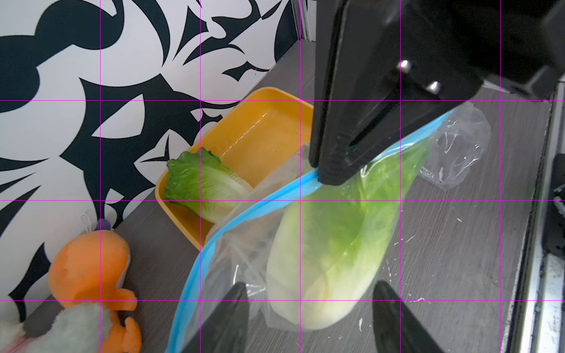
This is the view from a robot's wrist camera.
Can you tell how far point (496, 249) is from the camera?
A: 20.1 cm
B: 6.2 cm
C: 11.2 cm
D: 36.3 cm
D
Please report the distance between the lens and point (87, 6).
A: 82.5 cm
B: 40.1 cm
B
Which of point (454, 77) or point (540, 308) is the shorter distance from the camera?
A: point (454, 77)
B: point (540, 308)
A
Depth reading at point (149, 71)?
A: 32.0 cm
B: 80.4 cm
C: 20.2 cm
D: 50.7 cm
D
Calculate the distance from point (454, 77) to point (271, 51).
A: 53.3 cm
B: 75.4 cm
B
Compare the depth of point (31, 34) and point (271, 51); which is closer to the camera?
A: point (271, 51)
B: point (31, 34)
B
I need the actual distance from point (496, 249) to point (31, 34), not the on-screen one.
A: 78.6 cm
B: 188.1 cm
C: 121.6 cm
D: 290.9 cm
A
